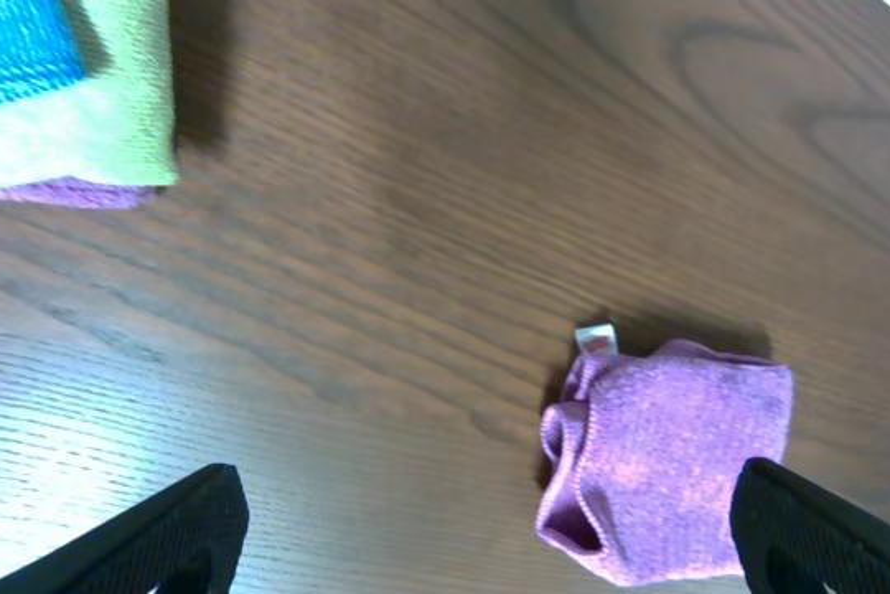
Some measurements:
[INFO] vertical error from the tool axis to the magenta-pink cloth seen at x=70, y=192, wrist view: up: 2.2 cm
[INFO] gripper advance to level with the magenta-pink cloth seen at x=70, y=192: 11.8 cm
[INFO] the magenta-pink cloth seen at x=70, y=192 horizontal offset from tool tip: left: 14.7 cm
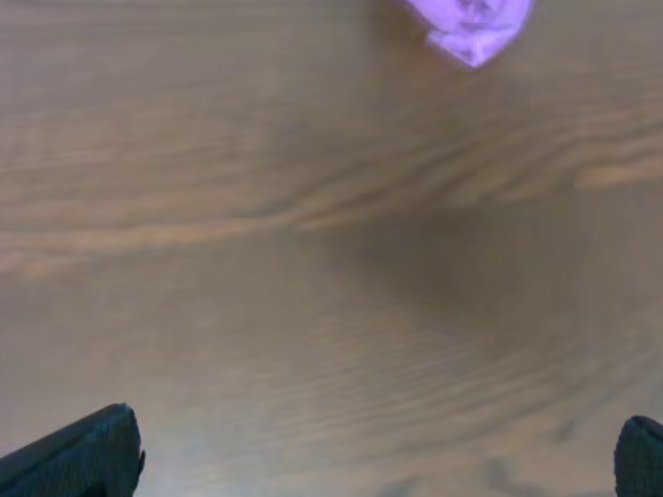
[INFO] vertical error from the tool axis to the magenta-pink cloth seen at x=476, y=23, wrist view: up: 8.8 cm
[INFO] gripper advance to level with the magenta-pink cloth: 38.0 cm
[INFO] the magenta-pink cloth horizontal offset from tool tip: right: 8.0 cm
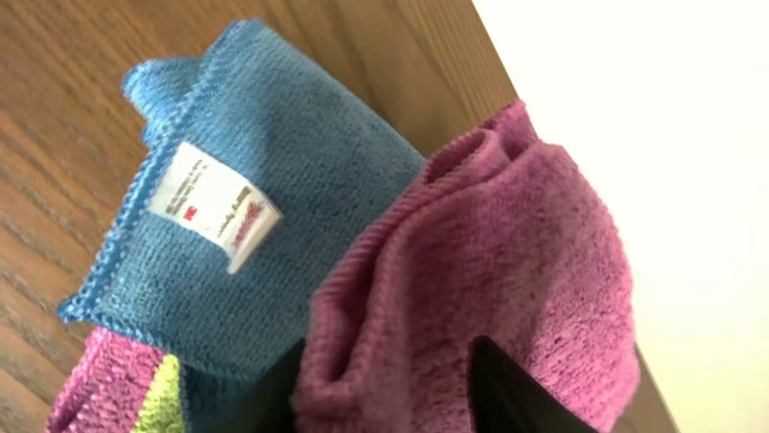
[INFO] vertical error from the tool axis to the magenta-pink cloth seen at x=100, y=401, wrist view: down: 3.1 cm
[INFO] gripper advance to level with the magenta-pink cloth seen at x=100, y=401: 1.1 cm
[INFO] the magenta-pink cloth seen at x=100, y=401 horizontal offset from tool tip: left: 8.8 cm
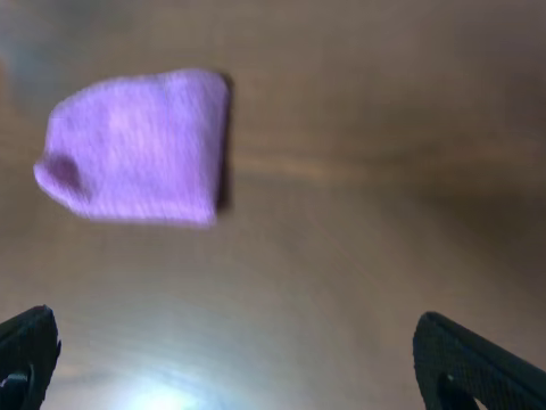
[INFO] gripper advance to level with the magenta-pink cloth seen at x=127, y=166: 22.8 cm
[INFO] the magenta-pink cloth horizontal offset from tool tip: left: 9.1 cm
